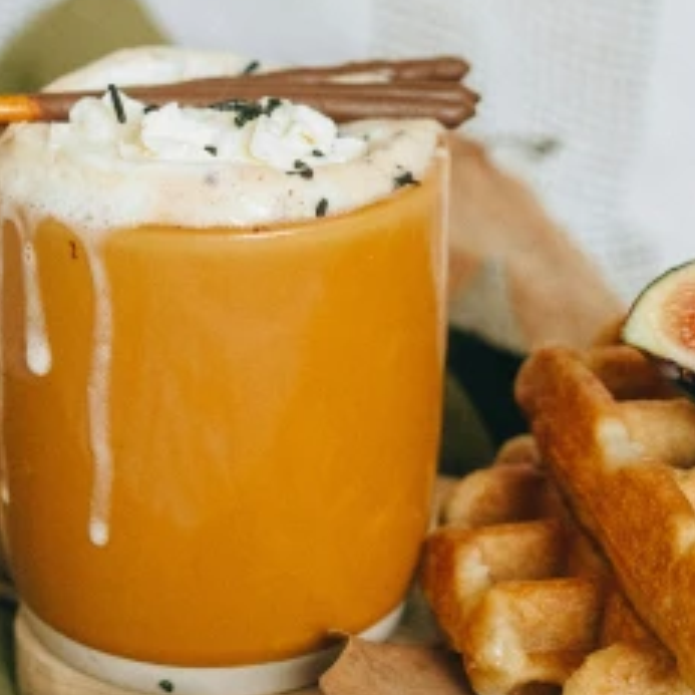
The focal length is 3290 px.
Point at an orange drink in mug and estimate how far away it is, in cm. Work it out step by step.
Position in the image: (182, 371)
Opposite edges: (73, 76), (308, 678)
Size in the image = √((308 - 73)² + (678 - 76)²) = 646 px
Actual size ≈ 11.5 cm
Distance = focal length · actual size / size in the image = 3290 · 11.5 / 646 = 58.6 cm
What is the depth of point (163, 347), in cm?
57.3
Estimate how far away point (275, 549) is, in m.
0.59
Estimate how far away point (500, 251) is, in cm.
73.3
